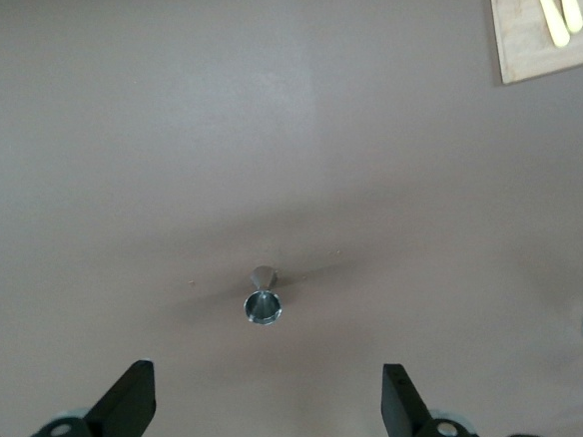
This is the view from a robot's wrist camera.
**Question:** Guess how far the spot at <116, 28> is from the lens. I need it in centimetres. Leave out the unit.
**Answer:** 52.6

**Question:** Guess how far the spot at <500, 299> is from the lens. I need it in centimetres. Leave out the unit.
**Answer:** 64.4

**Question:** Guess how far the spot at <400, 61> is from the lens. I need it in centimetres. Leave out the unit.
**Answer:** 55.9

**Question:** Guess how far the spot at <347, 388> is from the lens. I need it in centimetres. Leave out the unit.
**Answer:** 65.6

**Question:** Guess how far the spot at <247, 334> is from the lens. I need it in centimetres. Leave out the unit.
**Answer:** 62.4

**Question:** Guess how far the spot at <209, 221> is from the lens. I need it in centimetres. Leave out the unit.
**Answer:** 58.6

